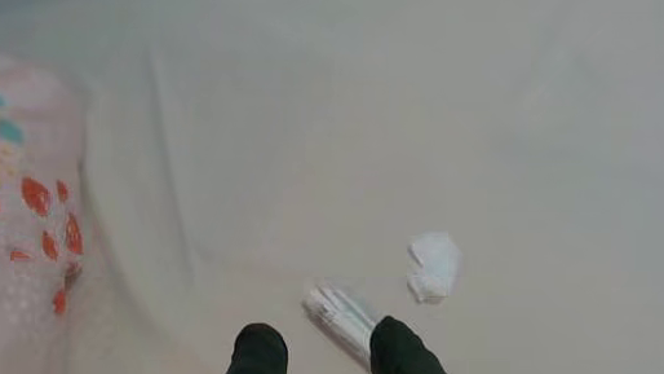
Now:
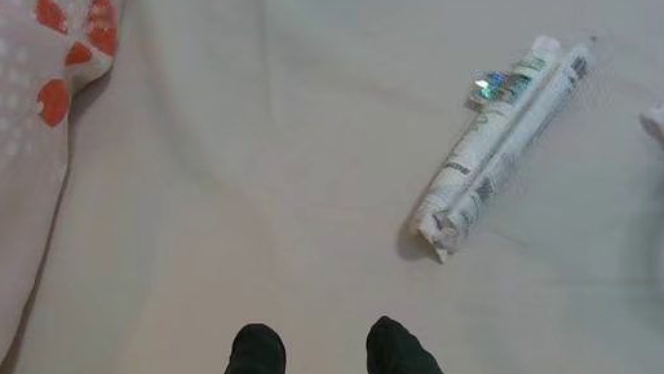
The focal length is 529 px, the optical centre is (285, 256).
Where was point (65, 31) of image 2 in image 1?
[58, 253]
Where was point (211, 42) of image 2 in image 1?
[148, 242]
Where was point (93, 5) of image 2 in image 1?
[68, 226]
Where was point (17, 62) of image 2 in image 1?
[44, 287]
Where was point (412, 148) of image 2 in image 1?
[283, 306]
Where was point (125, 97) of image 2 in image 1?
[97, 286]
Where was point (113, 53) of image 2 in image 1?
[81, 251]
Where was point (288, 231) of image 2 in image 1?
[221, 365]
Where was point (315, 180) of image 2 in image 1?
[232, 332]
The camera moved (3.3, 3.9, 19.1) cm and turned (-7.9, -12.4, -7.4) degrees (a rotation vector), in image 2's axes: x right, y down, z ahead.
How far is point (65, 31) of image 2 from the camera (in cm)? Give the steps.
In image 1: (58, 253)
Lens distortion: small
Corrected for the turn = (58, 253) rotated by (7.9, 12.4, 7.4) degrees = (188, 161)
Disparity in y = 161 - 31 = 130 px
Pixels from centre = 161 - 256 = -95 px
Depth = (focal length × move down - pixels from centre × move ahead) / disparity = (529 × 3.9 - (-95) × 19.1) / 130 = (2063.1 - (-1814.5)) / 130 = 3877.6 / 130 = 29.8 cm
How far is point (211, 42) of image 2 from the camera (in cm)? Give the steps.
In image 1: (148, 242)
Lens distortion: small
Corrected for the turn = (148, 242) rotated by (7.9, 12.4, 7.4) degrees = (272, 160)
Disparity in y = 160 - 42 = 118 px
Pixels from centre = 160 - 256 = -96 px
Depth = (focal length × move down - pixels from centre × move ahead) / disparity = (529 × 3.9 - (-96) × 19.1) / 118 = (2063.1 - (-1833.6)) / 118 = 3896.7 / 118 = 33.0 cm
